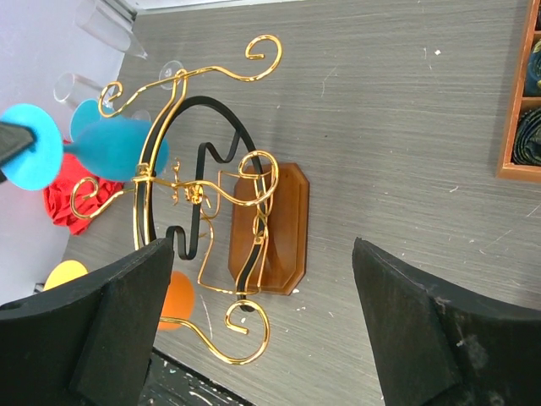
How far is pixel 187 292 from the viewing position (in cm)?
43.1

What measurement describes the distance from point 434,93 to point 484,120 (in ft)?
0.26

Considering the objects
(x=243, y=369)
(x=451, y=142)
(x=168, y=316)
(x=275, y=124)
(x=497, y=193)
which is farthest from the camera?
(x=275, y=124)

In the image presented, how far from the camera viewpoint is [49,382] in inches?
2.69

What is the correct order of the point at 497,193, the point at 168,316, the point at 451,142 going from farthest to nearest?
1. the point at 451,142
2. the point at 497,193
3. the point at 168,316

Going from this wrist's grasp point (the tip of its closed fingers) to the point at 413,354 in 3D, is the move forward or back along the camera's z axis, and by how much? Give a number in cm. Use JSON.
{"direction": "back", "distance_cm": 6.1}

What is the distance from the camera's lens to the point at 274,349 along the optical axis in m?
0.52

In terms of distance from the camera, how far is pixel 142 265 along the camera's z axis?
4.48 inches

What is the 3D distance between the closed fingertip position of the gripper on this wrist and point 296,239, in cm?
37.9

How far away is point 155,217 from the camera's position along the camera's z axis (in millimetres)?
680

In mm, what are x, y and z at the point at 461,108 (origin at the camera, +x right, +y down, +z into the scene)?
(277, -138, 464)

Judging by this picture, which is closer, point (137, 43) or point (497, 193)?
point (497, 193)

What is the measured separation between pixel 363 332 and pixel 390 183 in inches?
8.60

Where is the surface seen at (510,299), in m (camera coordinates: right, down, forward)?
(0.301, 0.115, 0.404)

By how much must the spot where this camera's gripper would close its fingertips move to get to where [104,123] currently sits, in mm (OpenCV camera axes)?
(-179, -111, 221)

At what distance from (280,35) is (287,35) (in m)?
0.02

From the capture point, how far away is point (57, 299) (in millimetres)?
78

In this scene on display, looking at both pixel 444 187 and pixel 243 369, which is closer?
pixel 444 187

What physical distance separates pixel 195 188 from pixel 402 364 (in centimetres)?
30.5

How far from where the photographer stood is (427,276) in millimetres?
99

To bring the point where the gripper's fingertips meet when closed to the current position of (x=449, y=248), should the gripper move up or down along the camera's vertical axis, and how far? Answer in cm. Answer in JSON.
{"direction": "down", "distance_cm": 3.8}

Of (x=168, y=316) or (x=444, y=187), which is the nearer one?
(x=168, y=316)

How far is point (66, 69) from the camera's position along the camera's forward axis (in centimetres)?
76.7

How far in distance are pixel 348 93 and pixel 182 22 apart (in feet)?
1.48

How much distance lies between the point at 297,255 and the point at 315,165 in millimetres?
149

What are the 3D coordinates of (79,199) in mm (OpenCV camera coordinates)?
(-404, -16, 715)

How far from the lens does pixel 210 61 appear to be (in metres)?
0.69
